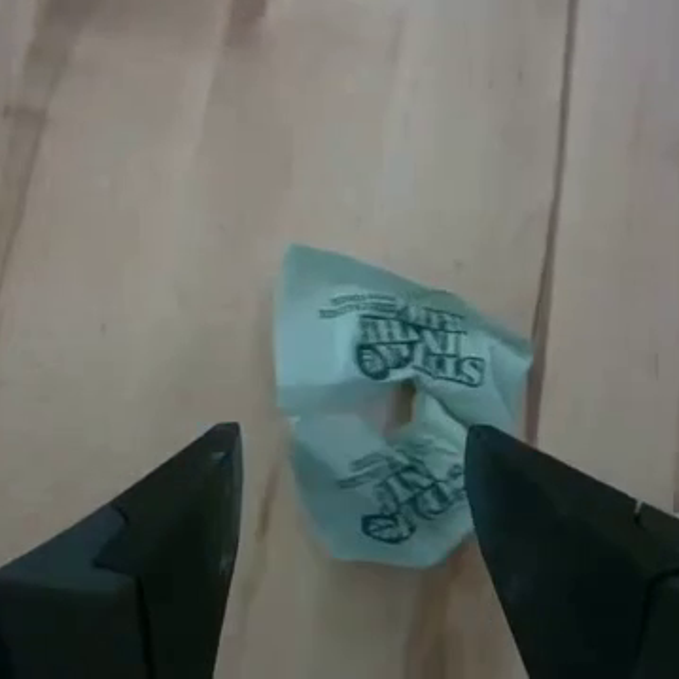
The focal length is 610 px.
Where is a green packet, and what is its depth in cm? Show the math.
Pixel: (377, 335)
Edge pixels: (349, 558), (413, 282)
Size in pixels = sqrt((413 - 349)**2 + (558 - 282)**2) = 283 px
Physical size ~ 5.8 cm
Depth = focal length * physical size / size in pixels = 610 * 5.8 / 283 = 12.5 cm
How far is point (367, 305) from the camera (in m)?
0.12
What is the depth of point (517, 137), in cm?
14.9
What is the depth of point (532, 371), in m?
0.14
